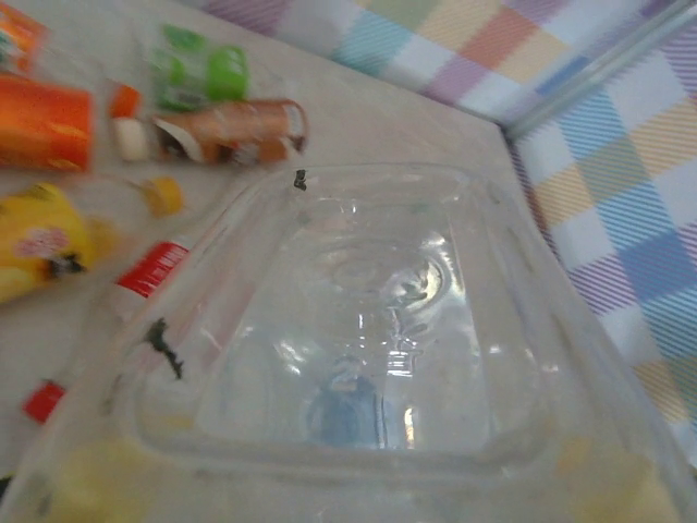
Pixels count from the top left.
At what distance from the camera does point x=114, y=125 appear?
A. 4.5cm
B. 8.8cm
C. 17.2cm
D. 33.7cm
D.
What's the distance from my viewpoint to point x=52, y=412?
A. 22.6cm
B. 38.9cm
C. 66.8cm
A.
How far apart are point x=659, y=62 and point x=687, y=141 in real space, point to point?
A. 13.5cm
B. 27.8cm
A.
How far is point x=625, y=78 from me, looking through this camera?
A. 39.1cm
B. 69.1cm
B.
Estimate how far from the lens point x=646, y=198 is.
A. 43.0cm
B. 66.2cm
B.
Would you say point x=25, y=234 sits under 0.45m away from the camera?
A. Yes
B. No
A.
